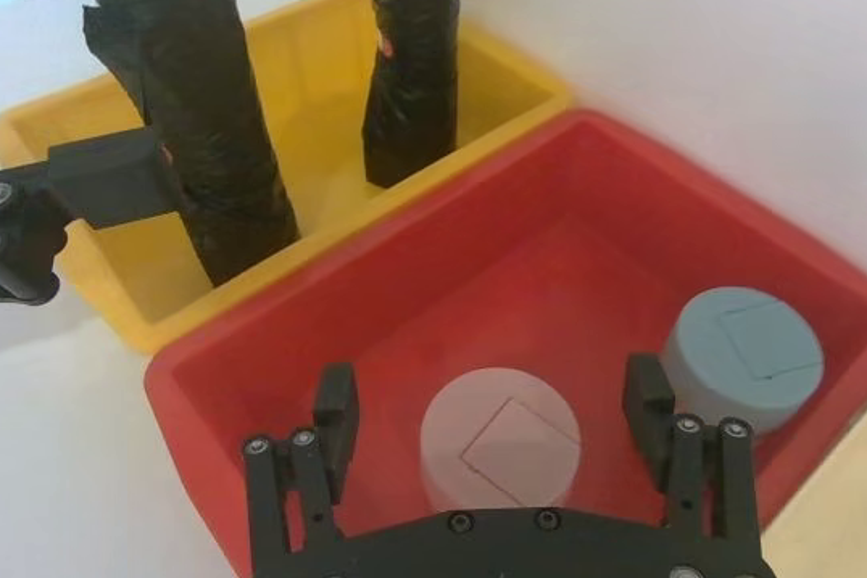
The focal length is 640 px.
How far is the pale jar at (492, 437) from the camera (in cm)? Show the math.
True size ~ 4.8 cm
Edges: (422, 440), (580, 435)
Size in the image = sqrt((580 - 422)**2 + (440 - 435)**2) = 158 px
Distance = focal length * true size / size in the image = 640 * 4.8 / 158 = 19.4 cm
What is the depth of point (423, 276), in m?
0.298
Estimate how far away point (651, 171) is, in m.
0.300
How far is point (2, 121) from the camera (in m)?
0.298
